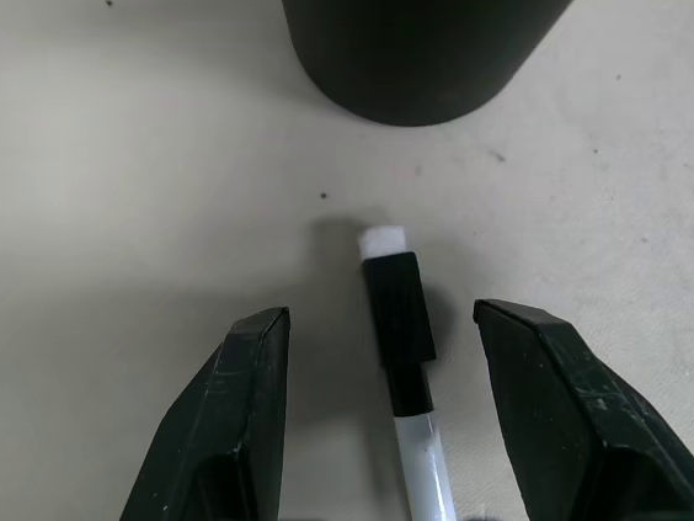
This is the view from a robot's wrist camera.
The depth of the spot at (340,403) is 11.5 centimetres.
The depth of the spot at (645,133) is 13.3 centimetres.
The depth of the black-capped marker at (409,382) is 11.2 centimetres.
The depth of the spot at (661,261) is 12.6 centimetres.
The depth of the spot at (593,415) is 6.5 centimetres.
